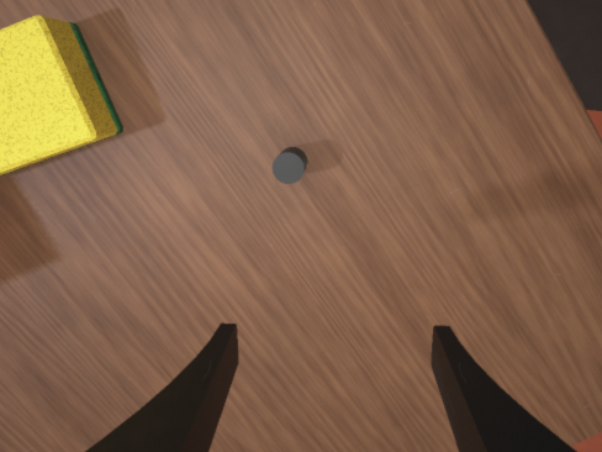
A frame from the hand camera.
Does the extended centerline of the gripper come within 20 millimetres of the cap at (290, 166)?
no
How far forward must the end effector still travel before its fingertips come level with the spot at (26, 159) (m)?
0.079 metres
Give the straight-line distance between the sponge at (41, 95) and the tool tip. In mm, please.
186 millimetres
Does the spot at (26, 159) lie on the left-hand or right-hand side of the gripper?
left
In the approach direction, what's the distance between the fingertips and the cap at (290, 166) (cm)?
8.5 centimetres
